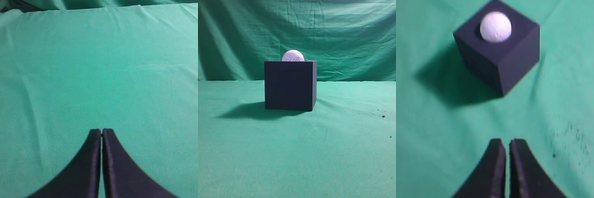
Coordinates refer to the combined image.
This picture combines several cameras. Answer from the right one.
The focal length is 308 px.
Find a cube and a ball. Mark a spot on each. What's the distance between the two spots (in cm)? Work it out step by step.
Cube: pixel (506, 61), depth ≈ 38.6 cm
Ball: pixel (495, 27), depth ≈ 38.2 cm
Difference in the image plane ≈ 4.5 cm
Depth difference = 38.6 - 38.2 = 0.4 cm
Total distance = sqrt(difference in the image plane^2 + depth difference^2) = sqrt(4.5^2 + 0.4^2) = 4.5 cm
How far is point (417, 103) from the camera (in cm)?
45.4
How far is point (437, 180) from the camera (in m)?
0.389
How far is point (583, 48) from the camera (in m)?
0.481
